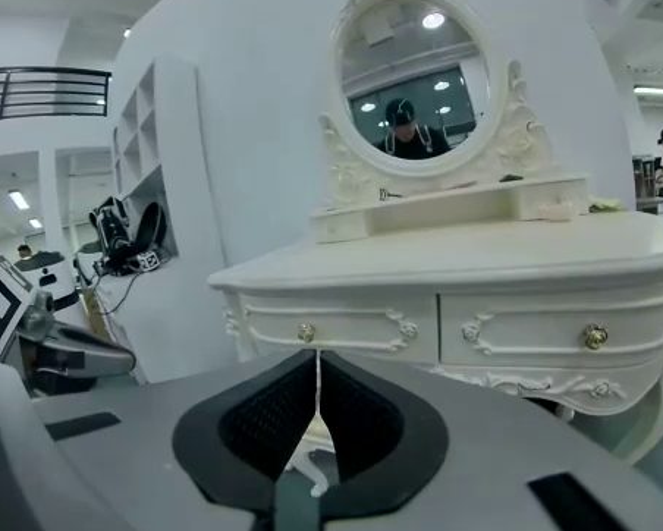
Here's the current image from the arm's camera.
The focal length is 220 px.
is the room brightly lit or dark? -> brightly lit
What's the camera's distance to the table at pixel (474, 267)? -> Roughly 9.8 inches
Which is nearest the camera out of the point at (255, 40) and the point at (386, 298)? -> The point at (386, 298)
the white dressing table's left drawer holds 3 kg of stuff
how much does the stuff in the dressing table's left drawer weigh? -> 3 kg
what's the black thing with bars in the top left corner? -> a metal railing
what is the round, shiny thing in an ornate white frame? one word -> mirror
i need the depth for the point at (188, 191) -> Roughly 35.4 inches
